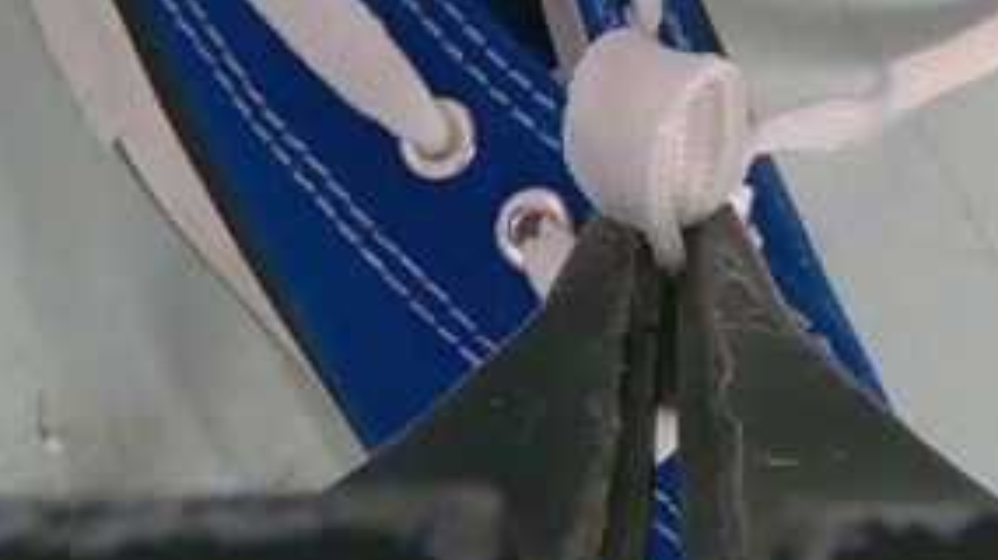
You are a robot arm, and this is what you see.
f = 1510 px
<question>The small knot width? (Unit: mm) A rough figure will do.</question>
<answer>17</answer>
